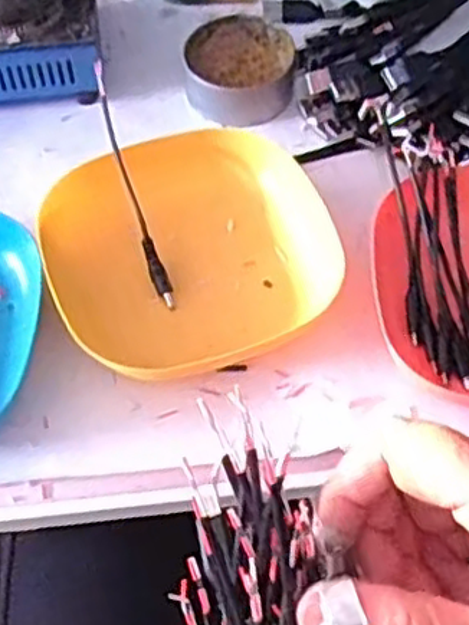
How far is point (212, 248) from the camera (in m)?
0.430
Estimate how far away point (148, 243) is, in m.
0.454
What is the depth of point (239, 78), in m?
0.496
